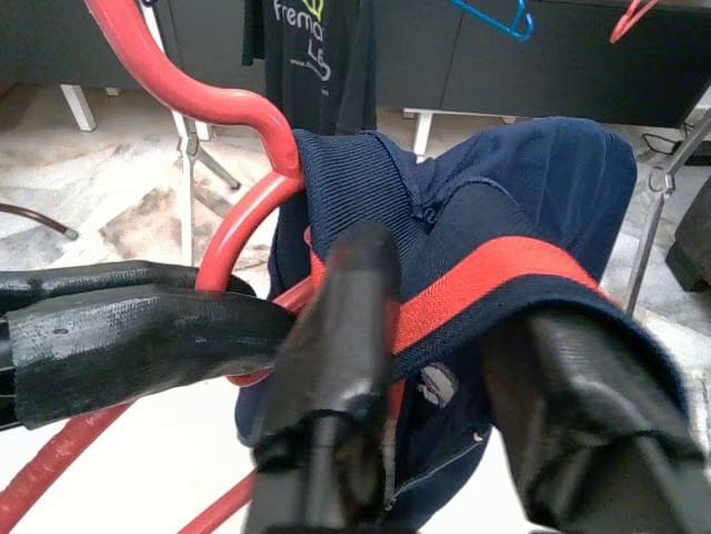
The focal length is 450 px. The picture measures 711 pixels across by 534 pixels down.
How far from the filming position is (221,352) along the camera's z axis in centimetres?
9.7

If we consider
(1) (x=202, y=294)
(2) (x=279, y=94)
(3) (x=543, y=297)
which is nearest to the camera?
(3) (x=543, y=297)

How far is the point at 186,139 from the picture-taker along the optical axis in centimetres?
91.2

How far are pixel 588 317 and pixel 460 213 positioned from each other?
4.8 cm

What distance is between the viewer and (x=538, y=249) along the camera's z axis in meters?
0.075

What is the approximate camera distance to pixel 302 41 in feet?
2.622

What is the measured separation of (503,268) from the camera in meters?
0.073

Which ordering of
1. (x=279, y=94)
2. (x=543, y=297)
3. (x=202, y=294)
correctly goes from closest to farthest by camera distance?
(x=543, y=297), (x=202, y=294), (x=279, y=94)

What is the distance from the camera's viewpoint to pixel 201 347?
9.3 cm

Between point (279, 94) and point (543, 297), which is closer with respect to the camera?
point (543, 297)

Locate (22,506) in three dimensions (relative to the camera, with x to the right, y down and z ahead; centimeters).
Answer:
(-7.6, 5.5, 10.2)

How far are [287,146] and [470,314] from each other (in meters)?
0.060

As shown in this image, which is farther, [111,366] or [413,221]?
[413,221]

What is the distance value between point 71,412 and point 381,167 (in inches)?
3.41

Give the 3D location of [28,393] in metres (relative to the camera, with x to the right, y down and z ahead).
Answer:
(-0.055, 0.022, 0.074)

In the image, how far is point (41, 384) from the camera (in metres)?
0.074

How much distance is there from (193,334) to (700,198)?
4.242ft

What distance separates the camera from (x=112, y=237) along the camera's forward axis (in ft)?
3.601

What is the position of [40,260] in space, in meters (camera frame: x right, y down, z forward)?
(-0.747, -0.005, 1.046)

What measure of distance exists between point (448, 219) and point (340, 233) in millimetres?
25

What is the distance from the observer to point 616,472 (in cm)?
6.0

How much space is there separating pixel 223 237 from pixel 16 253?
123.1 cm

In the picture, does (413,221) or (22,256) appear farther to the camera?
(22,256)
